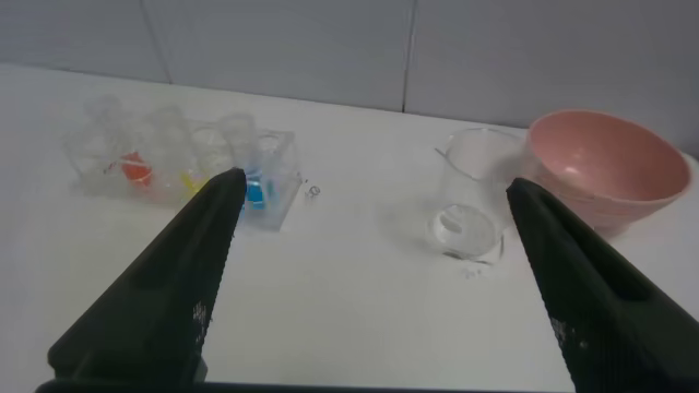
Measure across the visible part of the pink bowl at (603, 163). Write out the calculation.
Real size ≈ 14.7 cm
Opposite edges: (541, 118), (661, 208)
Apparent size = √((661 - 541)² + (208 - 118)²) = 150 px
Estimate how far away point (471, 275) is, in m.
0.343
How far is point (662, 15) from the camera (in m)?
0.378
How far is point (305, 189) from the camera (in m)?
0.426
